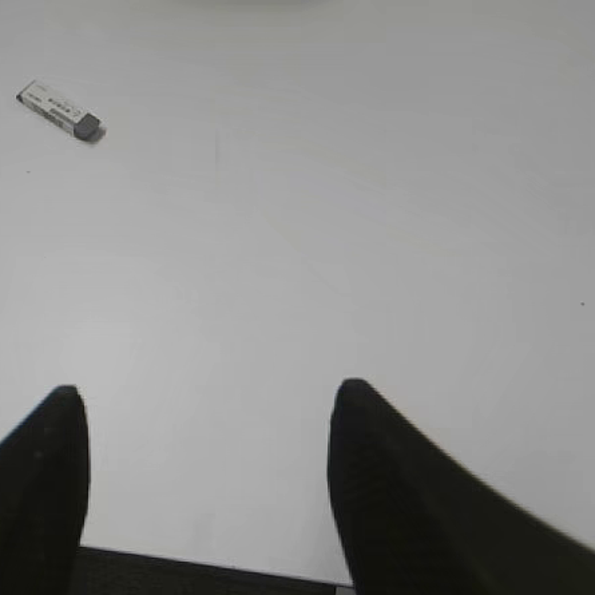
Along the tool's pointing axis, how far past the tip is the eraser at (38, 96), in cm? approx. 33.7 cm
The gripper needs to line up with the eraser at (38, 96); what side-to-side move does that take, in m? 0.104 m to the left
